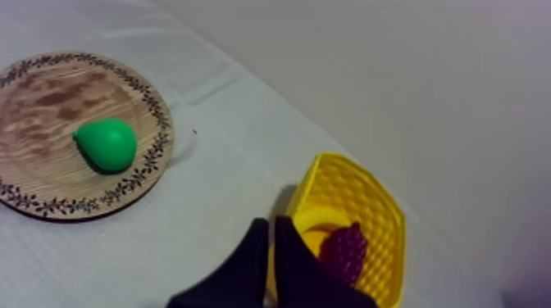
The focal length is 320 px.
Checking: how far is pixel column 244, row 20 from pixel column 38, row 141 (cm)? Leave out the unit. 46.7
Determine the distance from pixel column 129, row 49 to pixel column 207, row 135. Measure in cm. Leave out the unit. 22.8
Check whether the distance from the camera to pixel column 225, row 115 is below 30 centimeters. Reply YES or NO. NO
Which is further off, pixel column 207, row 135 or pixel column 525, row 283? pixel column 525, row 283
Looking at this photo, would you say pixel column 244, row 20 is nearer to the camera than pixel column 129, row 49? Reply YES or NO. NO
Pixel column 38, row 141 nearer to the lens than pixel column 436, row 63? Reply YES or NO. YES
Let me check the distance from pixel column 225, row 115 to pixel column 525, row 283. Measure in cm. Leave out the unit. 88.5
